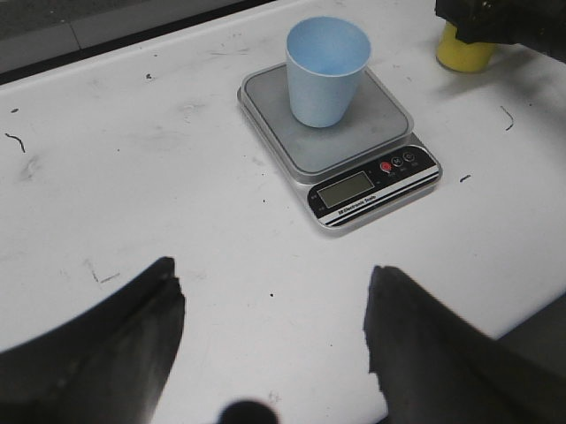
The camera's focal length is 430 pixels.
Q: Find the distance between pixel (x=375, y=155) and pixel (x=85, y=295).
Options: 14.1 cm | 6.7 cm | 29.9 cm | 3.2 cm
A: 29.9 cm
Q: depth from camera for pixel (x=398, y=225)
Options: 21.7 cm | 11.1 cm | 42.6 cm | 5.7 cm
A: 42.6 cm
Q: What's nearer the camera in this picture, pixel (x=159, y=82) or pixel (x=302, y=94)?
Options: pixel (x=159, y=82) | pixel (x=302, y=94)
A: pixel (x=302, y=94)
